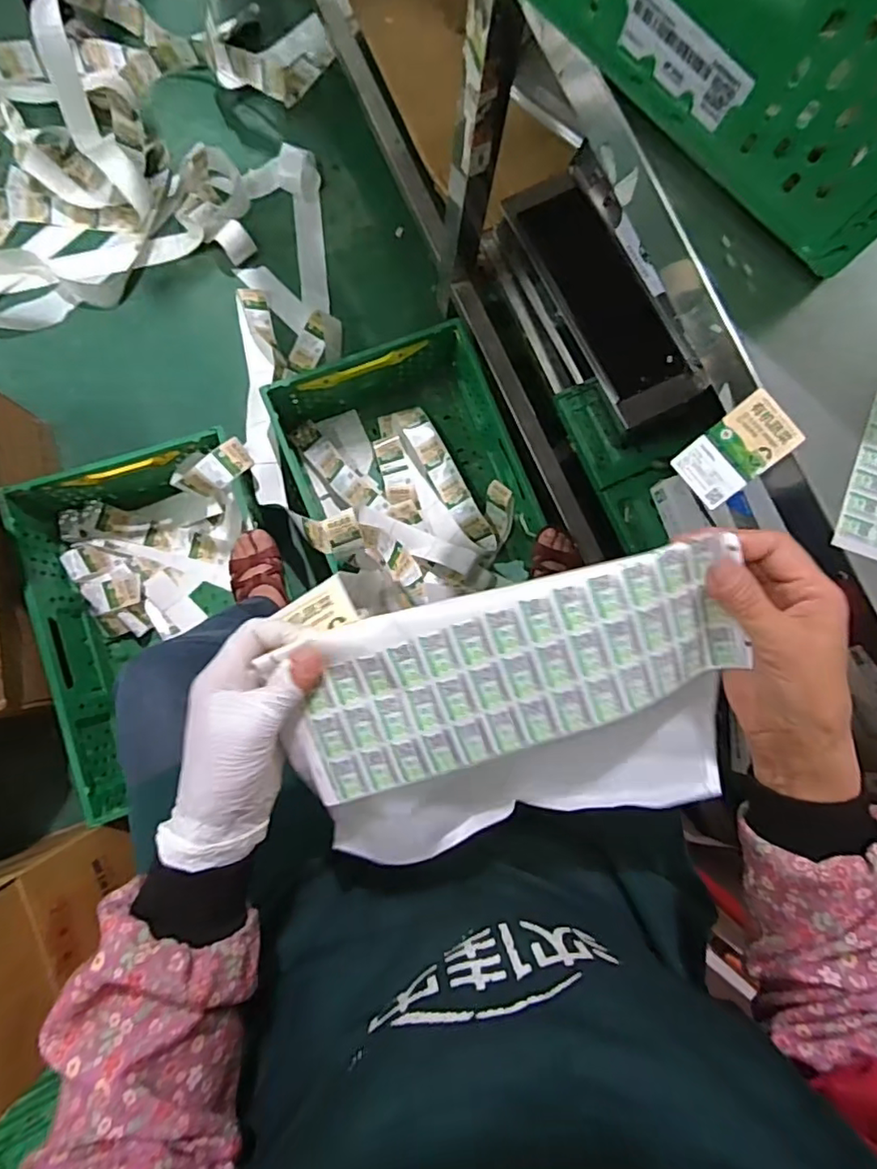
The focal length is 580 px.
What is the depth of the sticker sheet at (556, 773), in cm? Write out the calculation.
Opposite edges: (289, 763), (716, 672)
True span: about 27.7 cm
Span in pixels = sqrt((716 - 289)^2 + (763 - 672)^2) = 437 px
Depth = focal length * true span / span in pixels = 580 * 27.7 / 437 = 36.8 cm
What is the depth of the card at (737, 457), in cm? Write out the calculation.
Opposite edges: (691, 490), (785, 412)
True span: about 10.4 cm
Span in pixels = sqrt((785 - 691)^2 + (490 - 412)^2) = 122 px
Depth = focal length * true span / span in pixels = 580 * 10.4 / 122 = 49.4 cm
